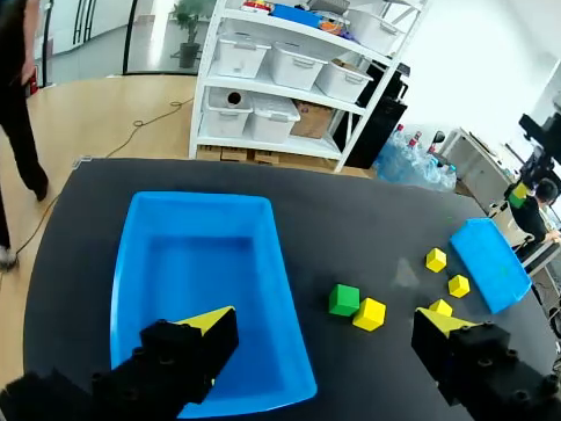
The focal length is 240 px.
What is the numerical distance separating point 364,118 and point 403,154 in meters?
0.464

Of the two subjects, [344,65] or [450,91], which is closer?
[344,65]

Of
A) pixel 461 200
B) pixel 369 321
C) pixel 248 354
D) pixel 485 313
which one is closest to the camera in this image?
pixel 248 354

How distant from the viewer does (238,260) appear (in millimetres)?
309

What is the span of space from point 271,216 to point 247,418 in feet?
0.746

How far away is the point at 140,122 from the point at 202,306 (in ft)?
6.272

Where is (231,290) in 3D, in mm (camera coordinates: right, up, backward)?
(-61, -94, -278)

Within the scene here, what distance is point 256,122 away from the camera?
1.471 m

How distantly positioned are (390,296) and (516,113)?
3.827 meters

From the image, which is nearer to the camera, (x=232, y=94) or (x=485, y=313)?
(x=485, y=313)

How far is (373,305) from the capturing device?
279 mm

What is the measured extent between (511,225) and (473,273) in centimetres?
129.0

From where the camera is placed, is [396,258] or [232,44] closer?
[396,258]

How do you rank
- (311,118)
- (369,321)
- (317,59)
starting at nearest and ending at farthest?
1. (369,321)
2. (317,59)
3. (311,118)

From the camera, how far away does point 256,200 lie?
296 millimetres

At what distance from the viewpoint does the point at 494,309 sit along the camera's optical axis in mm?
333

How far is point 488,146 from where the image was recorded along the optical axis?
1.924 m

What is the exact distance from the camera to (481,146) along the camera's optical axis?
1892 mm

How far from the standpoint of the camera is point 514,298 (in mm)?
292

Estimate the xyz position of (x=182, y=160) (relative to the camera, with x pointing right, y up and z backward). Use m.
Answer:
(-0.179, 0.089, -0.411)

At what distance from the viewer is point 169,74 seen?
7.769 feet

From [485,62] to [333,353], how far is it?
305.8 cm

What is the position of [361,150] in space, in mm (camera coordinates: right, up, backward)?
(629, 489, -1834)
